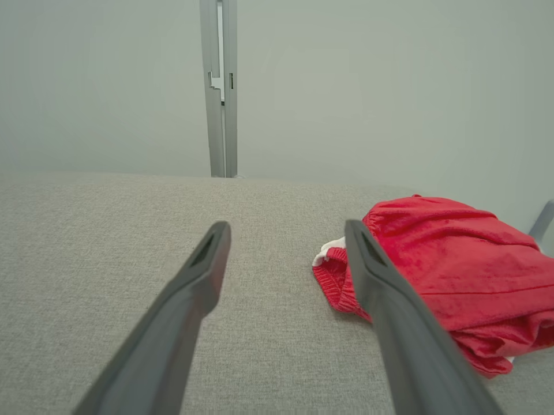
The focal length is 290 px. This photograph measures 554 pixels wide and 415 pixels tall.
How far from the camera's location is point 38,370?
18.8cm

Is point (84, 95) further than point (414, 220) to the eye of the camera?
Yes

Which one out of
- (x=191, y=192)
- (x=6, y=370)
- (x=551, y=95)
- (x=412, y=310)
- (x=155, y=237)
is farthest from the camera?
(x=551, y=95)

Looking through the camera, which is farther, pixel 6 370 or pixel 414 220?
pixel 414 220

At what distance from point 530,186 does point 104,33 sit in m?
1.17

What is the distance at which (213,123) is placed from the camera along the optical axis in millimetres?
724

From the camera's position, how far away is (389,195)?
474mm

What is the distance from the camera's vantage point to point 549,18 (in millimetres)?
594

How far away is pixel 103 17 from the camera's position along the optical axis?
0.60 m

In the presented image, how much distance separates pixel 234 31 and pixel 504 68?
2.072ft

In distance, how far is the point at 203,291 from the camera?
82 millimetres

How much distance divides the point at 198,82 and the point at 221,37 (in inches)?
4.38

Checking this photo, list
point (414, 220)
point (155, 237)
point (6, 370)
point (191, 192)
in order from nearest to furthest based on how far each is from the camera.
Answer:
point (6, 370) < point (414, 220) < point (155, 237) < point (191, 192)

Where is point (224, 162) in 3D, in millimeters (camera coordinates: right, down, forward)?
(-144, -124, 780)

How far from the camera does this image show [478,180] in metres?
0.79

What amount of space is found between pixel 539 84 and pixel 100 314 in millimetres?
968

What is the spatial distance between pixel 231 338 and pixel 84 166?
0.78 m

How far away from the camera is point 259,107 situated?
707 mm

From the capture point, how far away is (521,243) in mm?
239

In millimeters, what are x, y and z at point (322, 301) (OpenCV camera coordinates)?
(41, 85, 258)

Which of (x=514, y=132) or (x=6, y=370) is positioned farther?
(x=514, y=132)

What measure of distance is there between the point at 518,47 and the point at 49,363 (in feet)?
3.15

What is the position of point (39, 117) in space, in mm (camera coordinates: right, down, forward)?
(-608, -231, 709)
